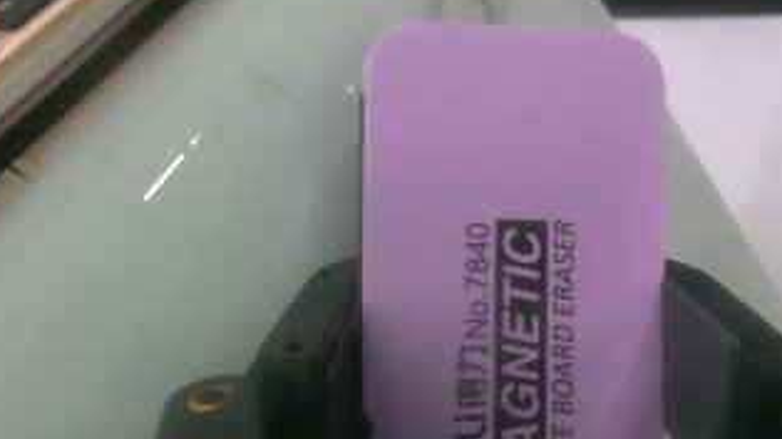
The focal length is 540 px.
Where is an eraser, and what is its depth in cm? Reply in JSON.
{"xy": [510, 189], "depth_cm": 8.9}
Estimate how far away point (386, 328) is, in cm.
8.7
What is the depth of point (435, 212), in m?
0.09
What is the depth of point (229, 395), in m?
0.07
